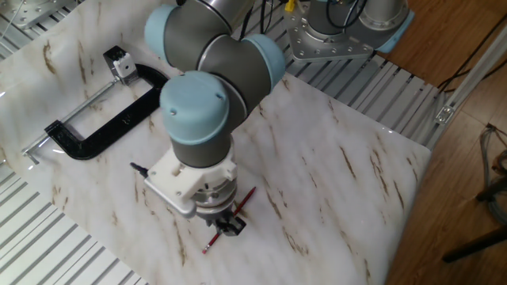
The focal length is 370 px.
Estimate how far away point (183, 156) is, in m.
0.44
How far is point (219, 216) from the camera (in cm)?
59.4
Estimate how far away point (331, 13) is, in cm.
92.7
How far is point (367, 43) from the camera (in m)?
0.93
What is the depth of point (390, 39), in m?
0.88
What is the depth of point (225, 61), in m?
0.45
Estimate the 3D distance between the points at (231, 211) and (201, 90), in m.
0.28
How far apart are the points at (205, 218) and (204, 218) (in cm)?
0.2
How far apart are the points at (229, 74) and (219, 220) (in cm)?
29.9
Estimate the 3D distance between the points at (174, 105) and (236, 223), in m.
0.30
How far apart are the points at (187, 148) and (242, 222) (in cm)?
25.6
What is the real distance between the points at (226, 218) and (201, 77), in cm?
28.8
